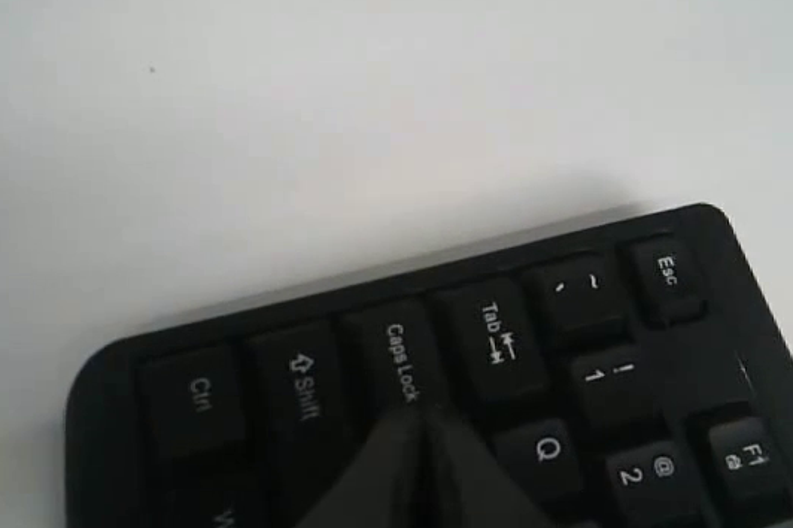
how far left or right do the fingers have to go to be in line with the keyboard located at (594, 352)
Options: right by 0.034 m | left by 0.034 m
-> right by 0.034 m
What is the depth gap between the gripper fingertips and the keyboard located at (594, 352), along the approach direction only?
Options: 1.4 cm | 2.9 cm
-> 2.9 cm
